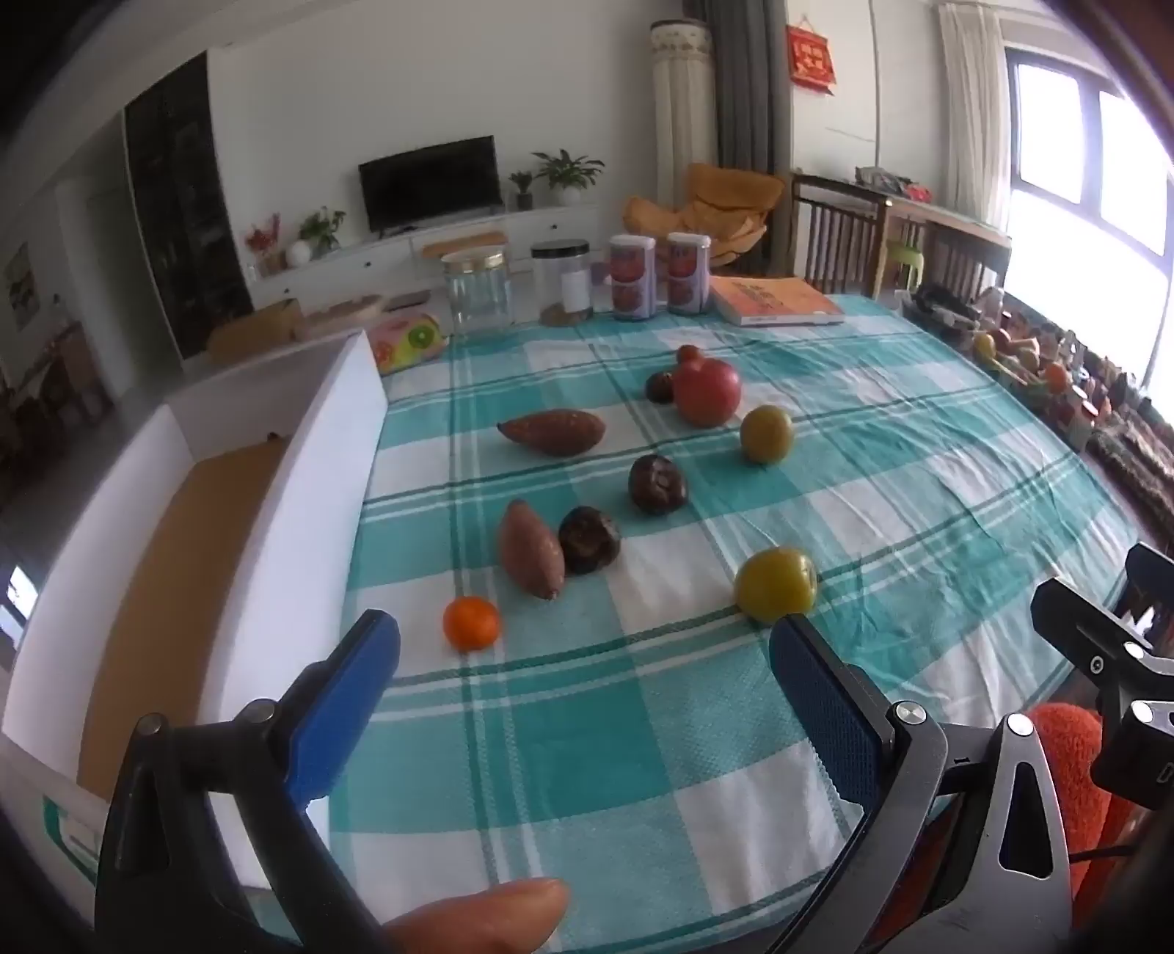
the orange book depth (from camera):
0.622m
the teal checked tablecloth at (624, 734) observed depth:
0.216m
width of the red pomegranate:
0.068m
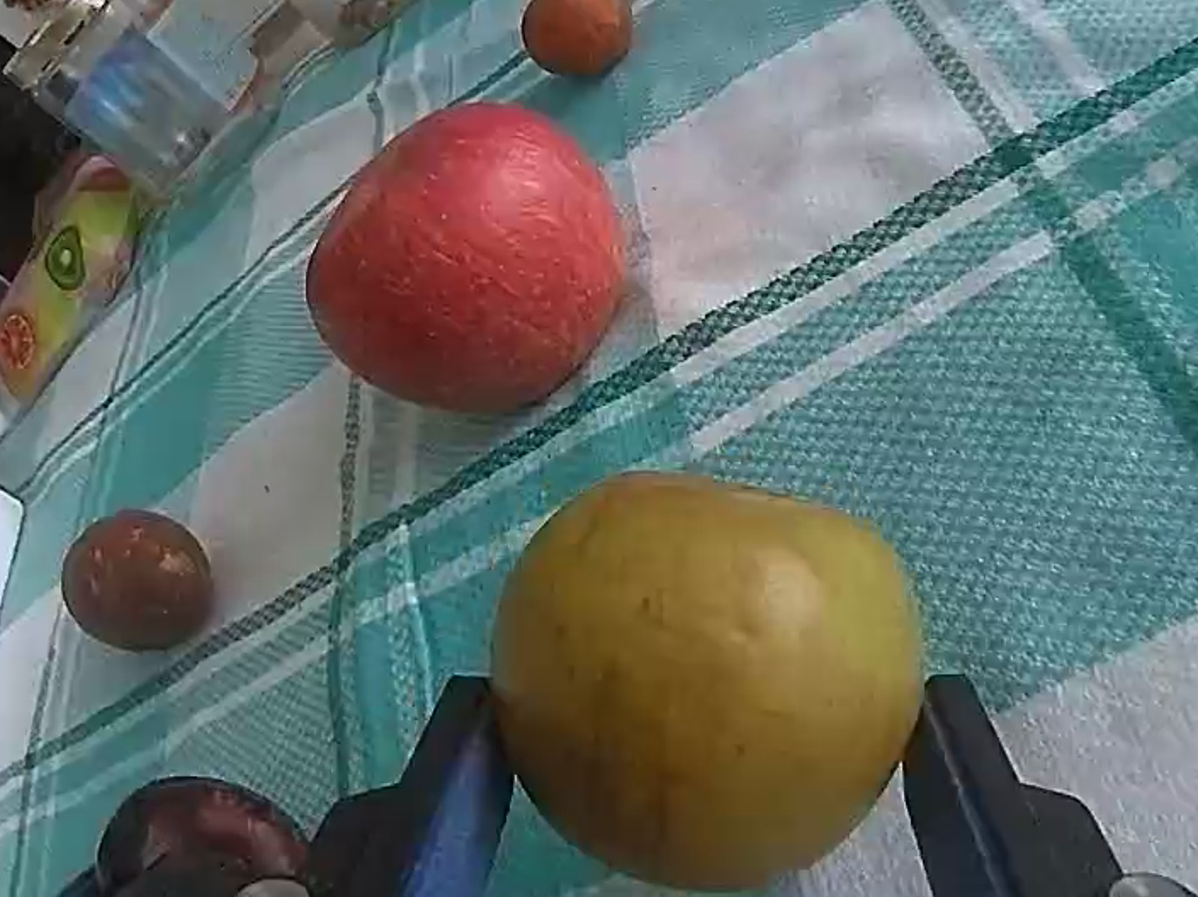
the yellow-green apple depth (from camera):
0.094m
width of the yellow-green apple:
0.045m
